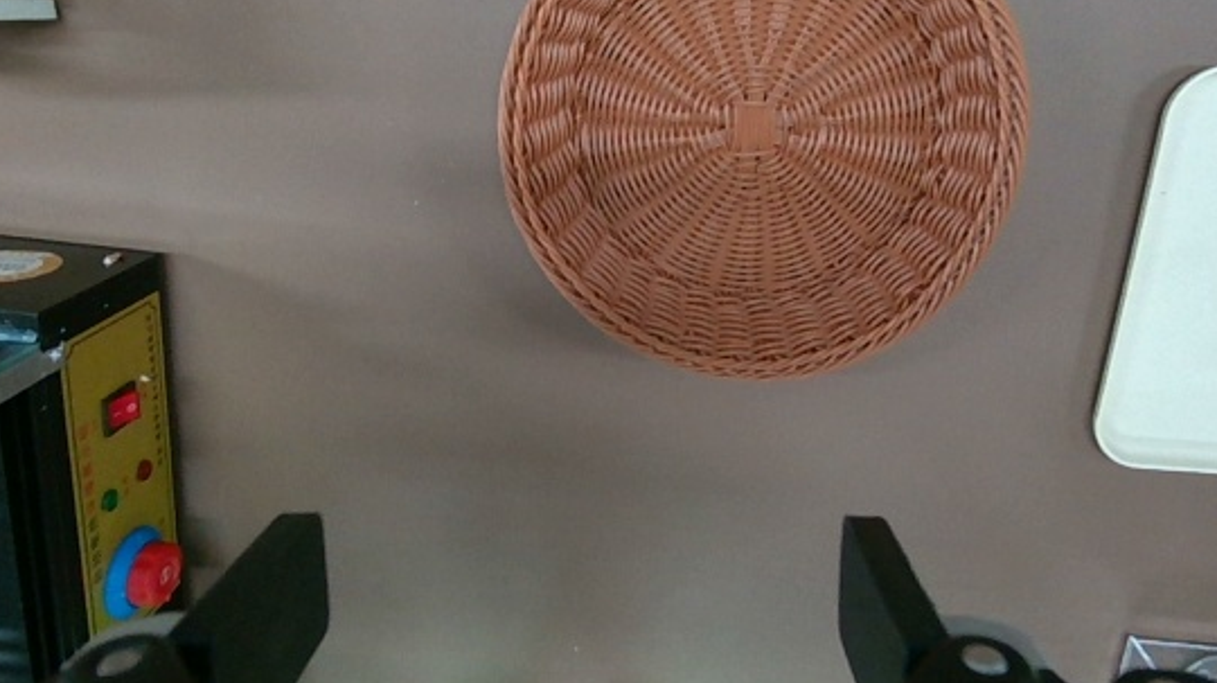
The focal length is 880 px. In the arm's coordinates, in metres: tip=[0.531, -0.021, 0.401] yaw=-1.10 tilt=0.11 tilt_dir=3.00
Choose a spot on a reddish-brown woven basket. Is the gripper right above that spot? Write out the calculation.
Reddish-brown woven basket: pixel (767, 100)
Spot straight below the gripper: (670, 174)
Offset right in the image ≈ 0.058 m
Offset up in the image ≈ 0.046 m
Image right, in the arm's axes = (cos(yaw), sin(yaw)) = (cos(-1.10), sin(-1.10)) = (0.454, -0.891)
Image up, in the arm's axes = (-sin(yaw), cos(yaw)) = (0.891, 0.454)
Move = offset right · image right + offset up · image up = 0.058 · (0.454, -0.891) + 0.046 · (0.891, 0.454) = (0.067, -0.031) m
Target = tip + move = (0.531, -0.021) + (0.067, -0.031) = (0.598, -0.052) m
Distance to move = √(0.067² + (-0.031)²) = 0.074 m
Lined up (within 0.02 m)? 0.074 ≥ 0.02, so no
